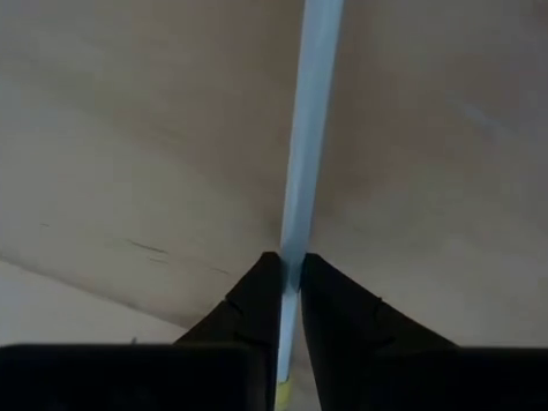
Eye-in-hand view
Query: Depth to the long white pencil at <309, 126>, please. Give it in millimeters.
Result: 95 millimeters.
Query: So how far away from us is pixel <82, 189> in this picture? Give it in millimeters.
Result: 108 millimeters.
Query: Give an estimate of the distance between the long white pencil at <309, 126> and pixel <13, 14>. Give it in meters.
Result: 0.074 meters.
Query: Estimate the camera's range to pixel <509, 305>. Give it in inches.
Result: 5.1 inches.
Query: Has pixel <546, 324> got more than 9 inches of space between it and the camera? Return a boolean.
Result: False
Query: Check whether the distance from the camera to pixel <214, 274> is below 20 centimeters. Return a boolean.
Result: True
